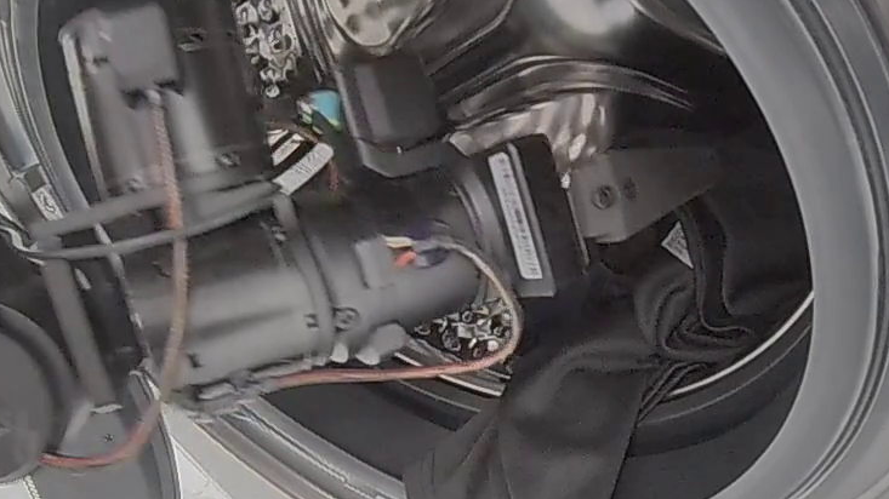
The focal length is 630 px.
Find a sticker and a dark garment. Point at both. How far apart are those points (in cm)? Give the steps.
Sticker: pixel (525, 252), depth ≈ 20.3 cm
Dark garment: pixel (508, 498), depth ≈ 26.8 cm
Difference in the image plane ≈ 10.1 cm
Depth difference = 26.8 - 20.3 = 6.5 cm
Distance = √(difference in the image plane² + depth difference²) = √(10.1² + 6.5²) = 12.0 cm
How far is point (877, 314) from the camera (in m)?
0.113
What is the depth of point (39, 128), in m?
0.234
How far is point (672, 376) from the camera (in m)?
0.280
